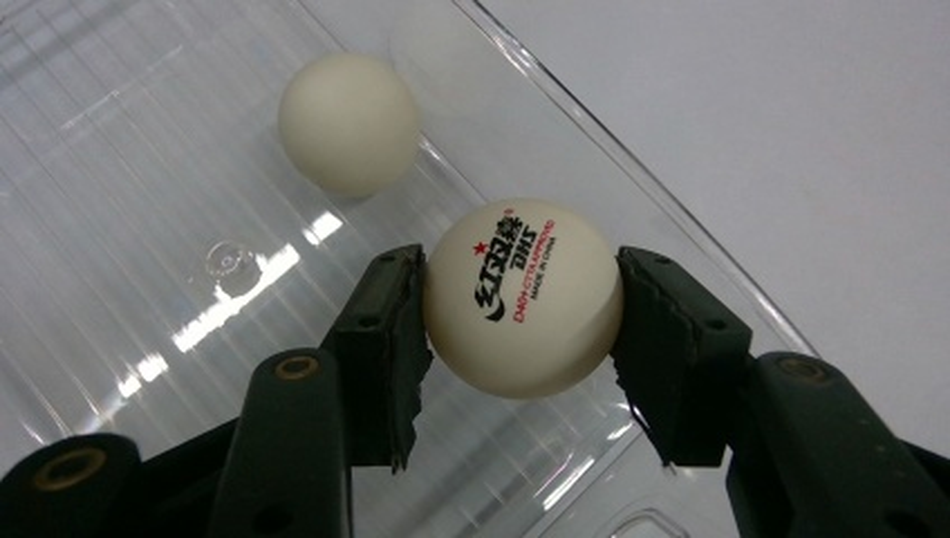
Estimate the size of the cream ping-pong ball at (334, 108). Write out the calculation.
Real size: about 3.6 cm
Edges: (299, 72), (400, 174)
Apparent size = sqrt((400 - 299)^2 + (174 - 72)^2) = 144 px
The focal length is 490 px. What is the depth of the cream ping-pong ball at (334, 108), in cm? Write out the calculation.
Distance from the camera = focal length * real size / apparent size = 490 * 3.6 / 144 = 12.2 cm
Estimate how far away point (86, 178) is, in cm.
15.8
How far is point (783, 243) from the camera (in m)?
0.166
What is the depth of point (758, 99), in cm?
17.5
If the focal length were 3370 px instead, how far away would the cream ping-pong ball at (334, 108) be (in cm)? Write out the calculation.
Distance from the camera = focal length * real size / apparent size = 3370 * 3.6 / 144 = 84.2 cm
